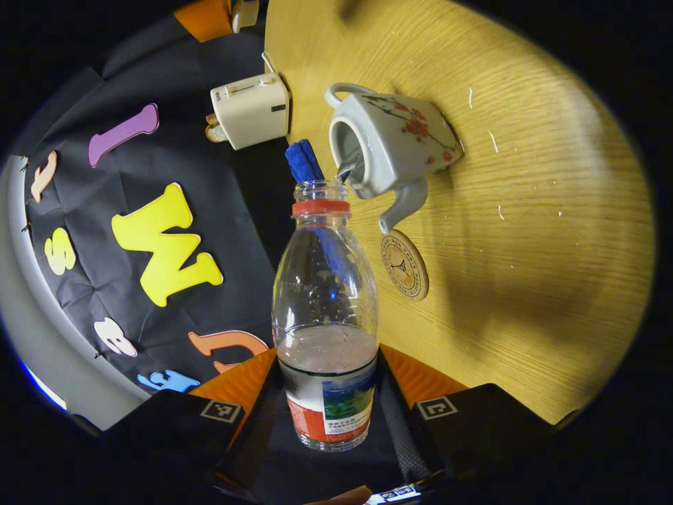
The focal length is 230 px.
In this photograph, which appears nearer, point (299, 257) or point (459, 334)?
point (299, 257)

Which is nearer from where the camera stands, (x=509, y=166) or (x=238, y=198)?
(x=509, y=166)

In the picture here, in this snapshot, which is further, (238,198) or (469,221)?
(238,198)

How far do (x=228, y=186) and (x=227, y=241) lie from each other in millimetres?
181

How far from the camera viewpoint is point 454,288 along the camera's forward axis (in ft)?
0.623

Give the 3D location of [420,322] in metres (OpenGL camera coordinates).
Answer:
(0.120, -0.113, -0.290)

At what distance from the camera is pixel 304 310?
94 mm

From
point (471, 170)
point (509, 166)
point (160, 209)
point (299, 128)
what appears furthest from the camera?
point (160, 209)

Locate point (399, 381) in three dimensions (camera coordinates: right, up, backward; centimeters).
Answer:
(3.0, -6.8, -8.6)

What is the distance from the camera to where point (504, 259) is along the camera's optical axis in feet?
0.401

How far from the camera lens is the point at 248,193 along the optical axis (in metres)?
0.582

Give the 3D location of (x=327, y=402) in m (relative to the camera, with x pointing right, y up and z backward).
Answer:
(-0.004, -0.086, -0.089)

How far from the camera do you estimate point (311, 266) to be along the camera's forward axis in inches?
3.79

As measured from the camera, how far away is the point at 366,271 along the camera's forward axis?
106 mm

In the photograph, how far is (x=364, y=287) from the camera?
0.332ft

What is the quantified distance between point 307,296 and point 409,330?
0.301 meters

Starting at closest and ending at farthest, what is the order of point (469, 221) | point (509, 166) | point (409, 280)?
point (509, 166) → point (469, 221) → point (409, 280)

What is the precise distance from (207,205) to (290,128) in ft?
1.101

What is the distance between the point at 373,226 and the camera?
0.316 meters

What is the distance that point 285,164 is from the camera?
0.599 meters

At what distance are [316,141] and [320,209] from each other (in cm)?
33.4

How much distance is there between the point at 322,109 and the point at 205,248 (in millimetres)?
522
